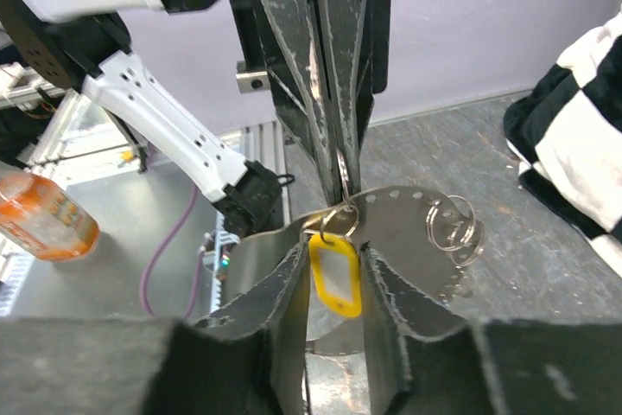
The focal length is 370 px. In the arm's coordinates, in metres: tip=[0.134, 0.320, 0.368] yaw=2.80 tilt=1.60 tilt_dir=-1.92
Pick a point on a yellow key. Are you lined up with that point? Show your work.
Yellow key: at (333, 255)
Spot straight below the gripper: (334, 250)
Offset right in the picture: about 0.000 m
Offset up in the picture: about -0.002 m
Picture right, in the arm's axes = (cos(yaw), sin(yaw)) = (cos(2.80), sin(2.80)) = (-0.942, 0.335)
Picture up, in the arm's axes = (-sin(yaw), cos(yaw)) = (-0.335, -0.942)
Move = offset right * picture right + offset up * picture up = 0.000 * (-0.942, 0.335) + (-0.002) * (-0.335, -0.942) = (0.001, 0.002) m
New position = tip + move = (0.134, 0.320) + (0.001, 0.002) = (0.135, 0.322) m
Length of the move = sqrt(0.001^2 + 0.002^2) = 0.002 m
Lined up (within 0.02 m)? 0.002 < 0.02, so yes
